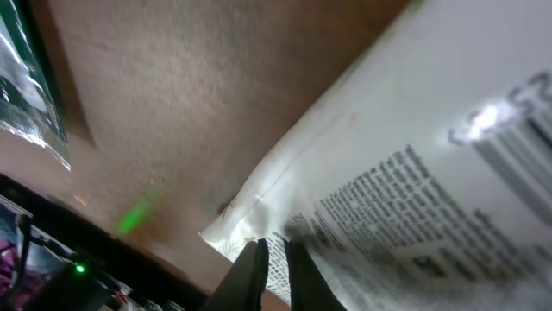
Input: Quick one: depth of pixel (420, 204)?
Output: It's about 72 mm away.
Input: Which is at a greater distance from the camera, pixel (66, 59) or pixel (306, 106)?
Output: Pixel (66, 59) is further.
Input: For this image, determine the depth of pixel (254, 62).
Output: It's 81 mm away.
